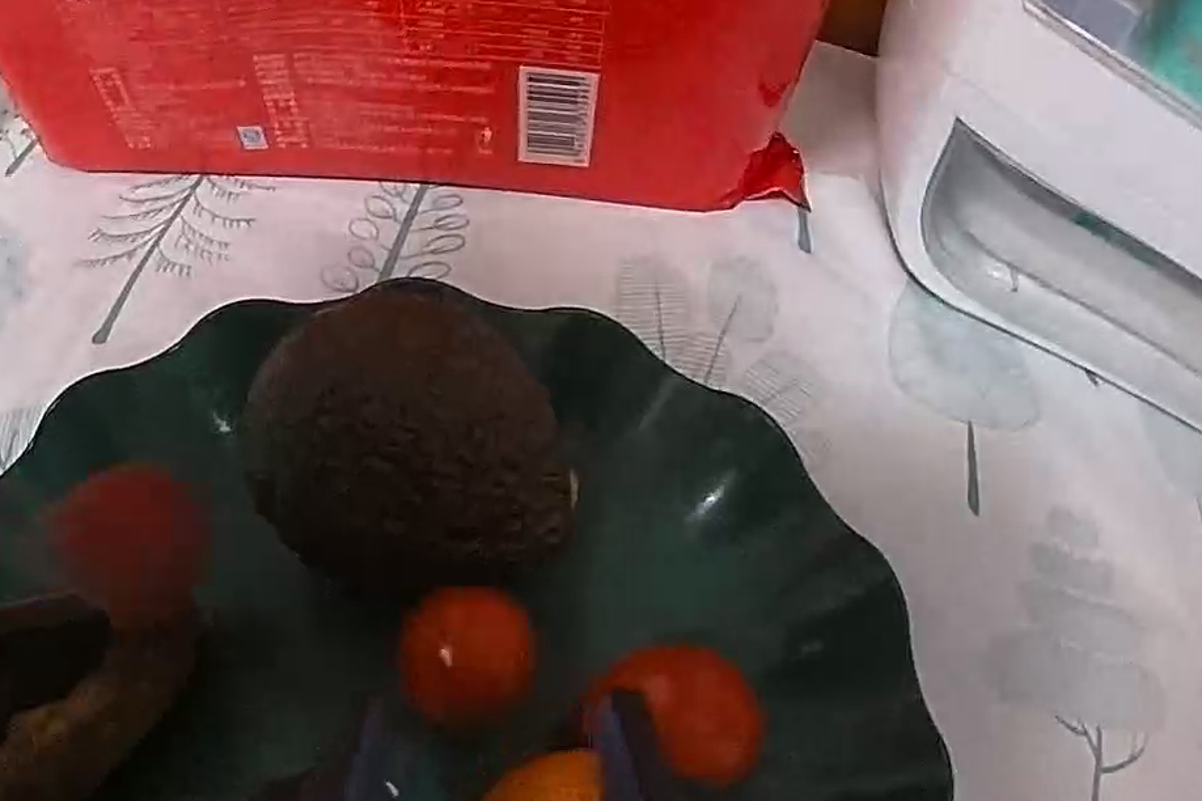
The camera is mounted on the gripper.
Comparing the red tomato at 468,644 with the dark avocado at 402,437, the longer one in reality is the dark avocado.
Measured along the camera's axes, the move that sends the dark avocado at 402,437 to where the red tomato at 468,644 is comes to 1.2 centimetres to the right, 3.8 centimetres down and 0.3 centimetres forward.
